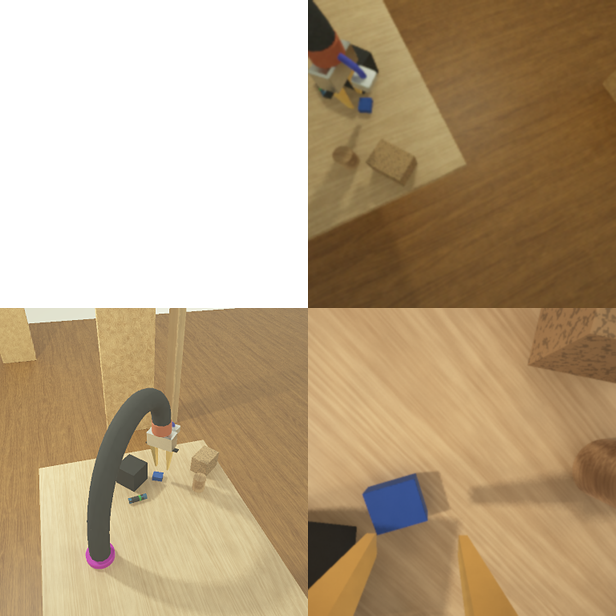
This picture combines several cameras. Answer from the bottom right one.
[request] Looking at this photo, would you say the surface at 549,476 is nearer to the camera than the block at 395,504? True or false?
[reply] false
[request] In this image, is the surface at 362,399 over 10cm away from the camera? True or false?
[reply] true
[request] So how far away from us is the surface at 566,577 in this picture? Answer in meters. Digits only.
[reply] 0.227
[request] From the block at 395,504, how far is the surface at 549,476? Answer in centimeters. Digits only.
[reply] 12.2
